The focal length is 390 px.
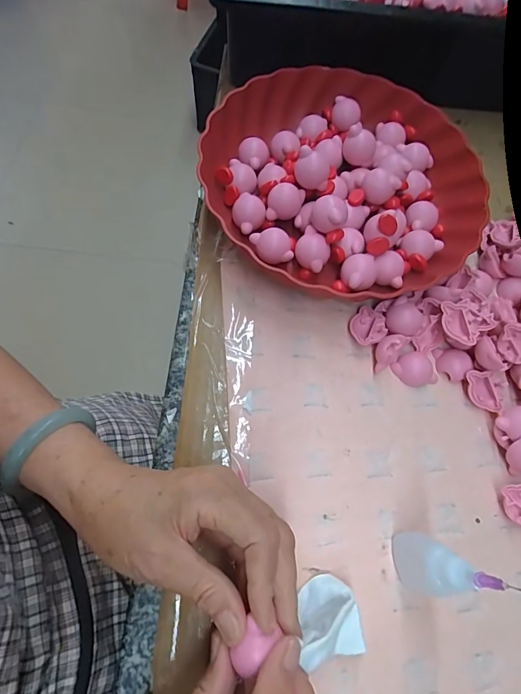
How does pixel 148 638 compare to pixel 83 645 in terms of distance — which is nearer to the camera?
pixel 148 638

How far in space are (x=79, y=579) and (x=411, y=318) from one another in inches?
12.70

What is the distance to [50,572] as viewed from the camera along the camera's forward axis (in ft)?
0.911

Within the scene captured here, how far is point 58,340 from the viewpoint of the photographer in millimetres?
1357

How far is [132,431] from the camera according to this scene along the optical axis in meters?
0.379

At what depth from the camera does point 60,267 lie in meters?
1.264

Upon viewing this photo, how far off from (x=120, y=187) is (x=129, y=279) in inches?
20.88

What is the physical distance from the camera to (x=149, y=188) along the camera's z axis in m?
1.623

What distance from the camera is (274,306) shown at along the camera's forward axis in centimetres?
32.9

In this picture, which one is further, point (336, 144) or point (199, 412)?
point (336, 144)

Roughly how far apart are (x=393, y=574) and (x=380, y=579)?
1.0cm

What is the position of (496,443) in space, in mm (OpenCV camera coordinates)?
(184, 75, 302)

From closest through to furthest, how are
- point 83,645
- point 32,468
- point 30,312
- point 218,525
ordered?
point 218,525 < point 32,468 < point 83,645 < point 30,312

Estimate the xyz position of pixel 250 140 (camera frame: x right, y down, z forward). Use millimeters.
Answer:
(-10, -191, 357)

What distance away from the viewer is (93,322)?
1366mm

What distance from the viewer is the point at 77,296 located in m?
1.324

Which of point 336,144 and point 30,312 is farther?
point 30,312

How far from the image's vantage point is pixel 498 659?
0.249 m

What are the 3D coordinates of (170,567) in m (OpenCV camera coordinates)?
(-0.046, 0.112, 0.196)

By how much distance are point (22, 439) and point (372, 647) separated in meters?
0.255

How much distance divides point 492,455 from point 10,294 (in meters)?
1.422

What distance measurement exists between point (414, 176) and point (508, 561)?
12.95 inches

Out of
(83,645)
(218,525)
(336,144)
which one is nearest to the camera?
(218,525)
